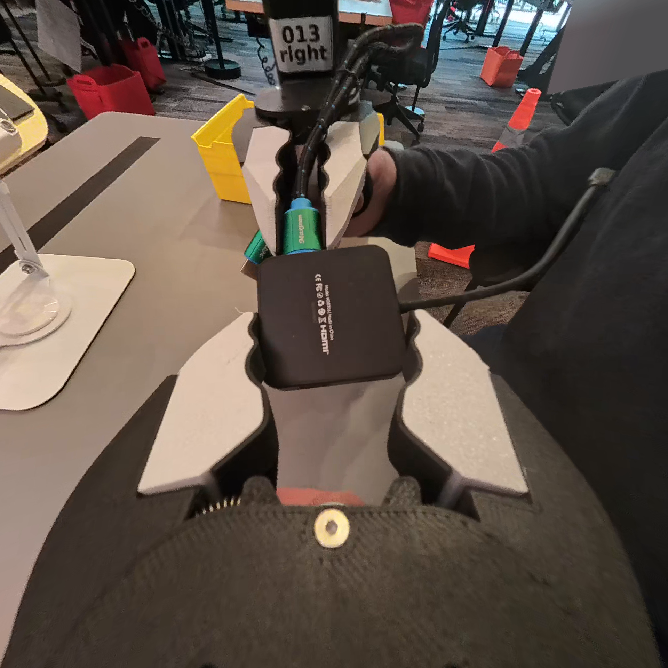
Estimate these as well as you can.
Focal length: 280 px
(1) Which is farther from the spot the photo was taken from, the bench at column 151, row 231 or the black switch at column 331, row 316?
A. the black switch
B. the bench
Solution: B. the bench
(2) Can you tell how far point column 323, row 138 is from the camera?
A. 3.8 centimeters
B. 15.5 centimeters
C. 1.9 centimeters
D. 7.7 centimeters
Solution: B. 15.5 centimeters
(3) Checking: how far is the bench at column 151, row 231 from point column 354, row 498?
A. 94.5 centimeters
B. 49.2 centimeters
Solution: B. 49.2 centimeters
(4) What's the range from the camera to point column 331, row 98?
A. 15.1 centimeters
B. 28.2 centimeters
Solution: A. 15.1 centimeters
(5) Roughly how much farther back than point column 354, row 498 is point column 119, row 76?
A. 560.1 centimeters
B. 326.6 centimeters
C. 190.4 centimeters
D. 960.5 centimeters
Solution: C. 190.4 centimeters
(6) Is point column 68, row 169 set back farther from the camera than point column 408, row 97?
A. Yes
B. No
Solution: B. No
